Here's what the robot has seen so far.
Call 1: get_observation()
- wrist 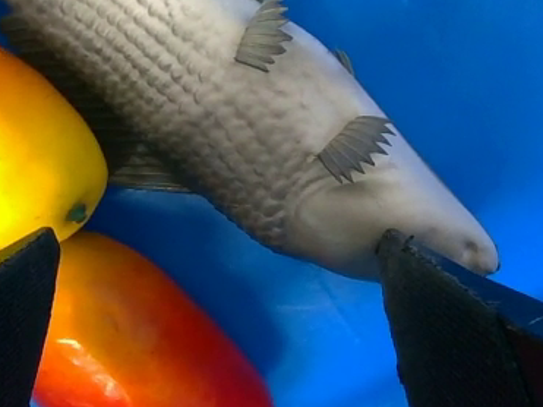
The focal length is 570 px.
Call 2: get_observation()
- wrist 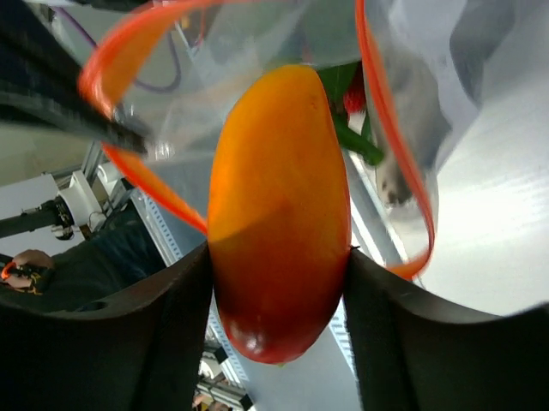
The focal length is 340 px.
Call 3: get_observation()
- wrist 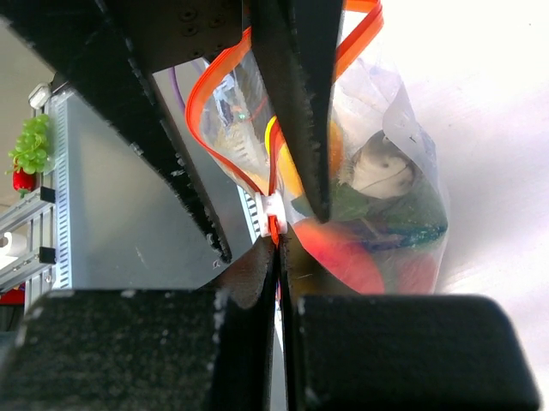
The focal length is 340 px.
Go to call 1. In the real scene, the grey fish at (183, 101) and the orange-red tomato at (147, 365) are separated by 79 millimetres, point to point.
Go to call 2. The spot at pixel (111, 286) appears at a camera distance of 901 millimetres.
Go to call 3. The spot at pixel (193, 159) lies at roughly 507 millimetres from the camera.
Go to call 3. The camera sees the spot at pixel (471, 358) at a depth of 36 millimetres.
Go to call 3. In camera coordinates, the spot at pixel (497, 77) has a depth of 349 millimetres.
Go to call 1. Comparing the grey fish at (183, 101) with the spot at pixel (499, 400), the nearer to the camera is the spot at pixel (499, 400).
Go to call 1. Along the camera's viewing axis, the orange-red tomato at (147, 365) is 169 millimetres out.
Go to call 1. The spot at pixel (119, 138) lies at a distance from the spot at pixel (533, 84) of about 128 millimetres.
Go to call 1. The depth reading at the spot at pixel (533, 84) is 178 millimetres.
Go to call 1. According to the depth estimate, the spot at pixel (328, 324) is 210 millimetres from the camera.
